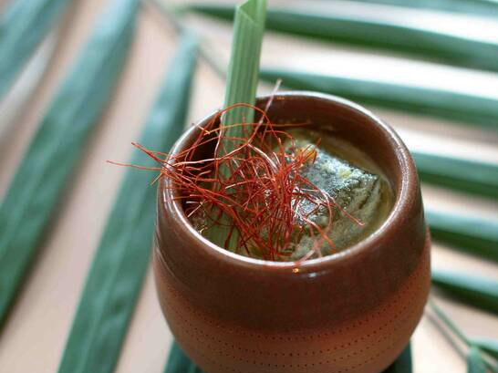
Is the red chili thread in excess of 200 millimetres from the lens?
Yes.
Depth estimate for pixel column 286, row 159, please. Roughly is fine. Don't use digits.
Three hundred eighty-eight millimetres.
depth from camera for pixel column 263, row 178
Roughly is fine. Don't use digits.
Three hundred seventy-five millimetres.
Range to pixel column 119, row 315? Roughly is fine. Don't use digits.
Four hundred fifteen millimetres.
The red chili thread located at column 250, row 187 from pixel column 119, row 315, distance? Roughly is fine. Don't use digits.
Seventy-five millimetres.
